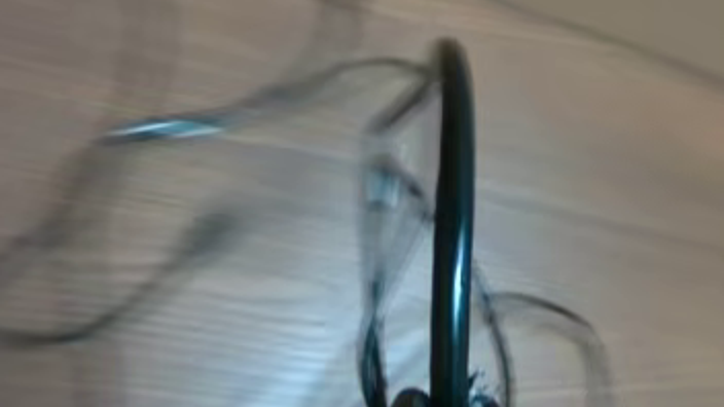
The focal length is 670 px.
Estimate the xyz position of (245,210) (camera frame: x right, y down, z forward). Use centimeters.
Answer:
(-7.2, 0.4, 44.2)

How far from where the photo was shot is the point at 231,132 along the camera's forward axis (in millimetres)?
452

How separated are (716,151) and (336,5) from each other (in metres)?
0.368

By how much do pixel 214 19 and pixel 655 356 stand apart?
414 millimetres

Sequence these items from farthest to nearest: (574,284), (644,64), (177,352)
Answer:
(644,64)
(574,284)
(177,352)

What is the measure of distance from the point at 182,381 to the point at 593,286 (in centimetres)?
30.1

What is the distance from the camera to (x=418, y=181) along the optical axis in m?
0.481

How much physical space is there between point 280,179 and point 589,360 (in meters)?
0.263

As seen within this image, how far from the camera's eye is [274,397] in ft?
1.374

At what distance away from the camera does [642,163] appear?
54.8 centimetres

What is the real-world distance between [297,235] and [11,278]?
159 millimetres

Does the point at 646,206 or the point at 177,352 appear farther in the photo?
the point at 646,206

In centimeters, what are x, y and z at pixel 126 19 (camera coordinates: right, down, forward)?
(-14.9, -11.8, 45.1)

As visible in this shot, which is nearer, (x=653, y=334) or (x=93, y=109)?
(x=93, y=109)

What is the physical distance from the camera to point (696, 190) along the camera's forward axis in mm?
559

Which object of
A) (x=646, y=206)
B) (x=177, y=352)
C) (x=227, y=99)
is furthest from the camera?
(x=646, y=206)

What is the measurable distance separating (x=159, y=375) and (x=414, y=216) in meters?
0.190

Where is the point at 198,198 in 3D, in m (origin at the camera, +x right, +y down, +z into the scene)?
(-0.100, -0.003, 0.435)

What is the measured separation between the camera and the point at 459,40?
0.522 meters

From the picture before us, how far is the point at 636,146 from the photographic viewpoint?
21.66 inches

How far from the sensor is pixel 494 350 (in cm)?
46.8

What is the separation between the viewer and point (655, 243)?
1.743 ft

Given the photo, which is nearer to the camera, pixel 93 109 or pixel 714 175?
pixel 93 109
